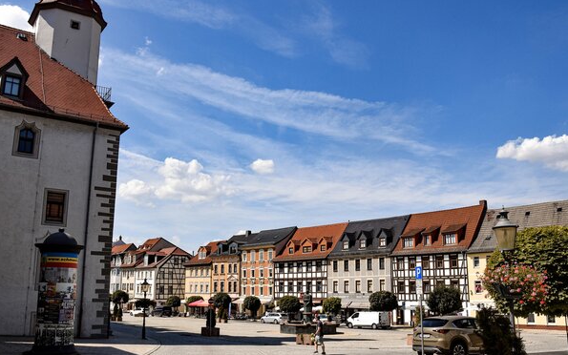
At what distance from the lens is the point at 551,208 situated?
169ft

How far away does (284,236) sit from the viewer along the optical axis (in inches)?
3125

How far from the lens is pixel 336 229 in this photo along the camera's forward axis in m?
72.4

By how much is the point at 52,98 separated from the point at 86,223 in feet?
21.7

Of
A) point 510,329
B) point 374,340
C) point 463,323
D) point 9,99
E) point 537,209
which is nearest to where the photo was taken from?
point 510,329

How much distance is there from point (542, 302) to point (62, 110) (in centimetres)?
2294

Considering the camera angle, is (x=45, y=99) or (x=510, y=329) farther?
(x=45, y=99)

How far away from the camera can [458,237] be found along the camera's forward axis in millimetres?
55645

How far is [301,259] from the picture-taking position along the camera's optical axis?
236ft

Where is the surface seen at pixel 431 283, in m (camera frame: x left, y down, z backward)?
(-15.13, 10.96, -56.40)

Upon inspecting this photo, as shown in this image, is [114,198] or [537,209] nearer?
[114,198]

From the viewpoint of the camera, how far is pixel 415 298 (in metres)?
56.6

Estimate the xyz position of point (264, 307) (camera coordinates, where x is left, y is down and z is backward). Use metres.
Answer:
(2.63, 18.01, -75.70)

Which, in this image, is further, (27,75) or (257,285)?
(257,285)

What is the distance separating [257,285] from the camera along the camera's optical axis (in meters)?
78.7

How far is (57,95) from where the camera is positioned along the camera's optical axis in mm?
28190

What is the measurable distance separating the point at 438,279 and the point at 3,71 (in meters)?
44.2

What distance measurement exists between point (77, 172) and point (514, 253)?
66.8ft

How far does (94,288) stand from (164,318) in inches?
1958

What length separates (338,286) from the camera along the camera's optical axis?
66.6 meters

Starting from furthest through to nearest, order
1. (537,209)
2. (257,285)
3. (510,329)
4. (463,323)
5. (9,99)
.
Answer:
(257,285)
(537,209)
(9,99)
(463,323)
(510,329)

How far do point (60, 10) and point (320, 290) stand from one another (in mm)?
47402

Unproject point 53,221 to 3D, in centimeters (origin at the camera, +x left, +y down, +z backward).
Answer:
(1106, 213, -2632)
